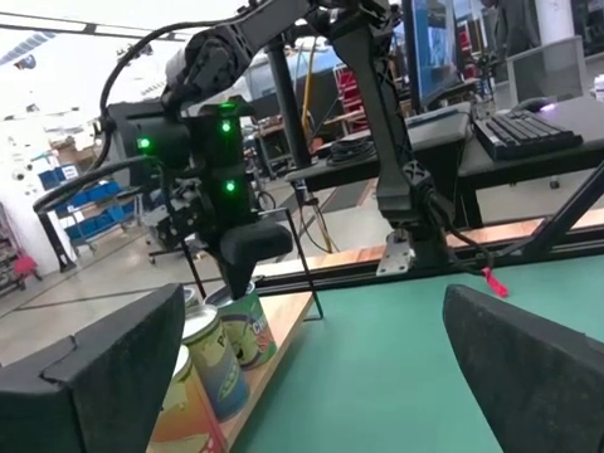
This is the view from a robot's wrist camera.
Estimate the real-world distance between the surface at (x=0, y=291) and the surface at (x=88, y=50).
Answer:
314.7 centimeters.
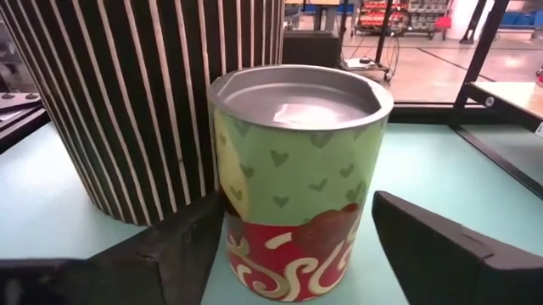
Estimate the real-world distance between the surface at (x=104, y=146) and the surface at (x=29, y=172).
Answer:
11.2 centimeters.
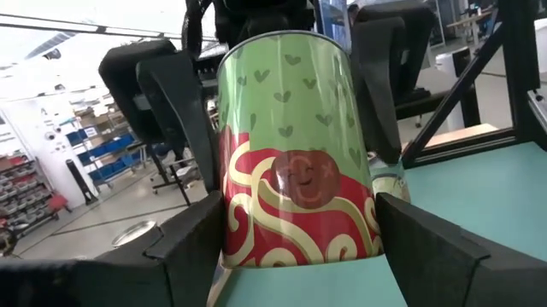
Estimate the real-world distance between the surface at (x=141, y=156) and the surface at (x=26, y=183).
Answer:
176.8 centimeters.
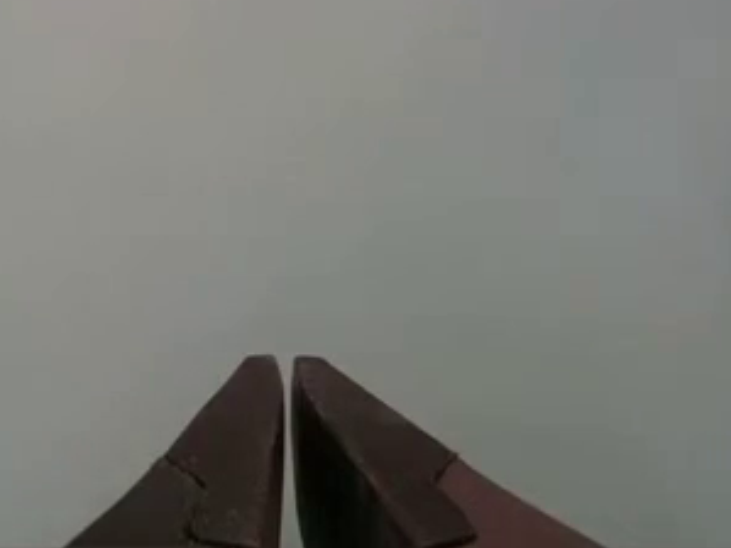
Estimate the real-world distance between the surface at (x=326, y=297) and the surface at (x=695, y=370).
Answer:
7.0 centimeters.
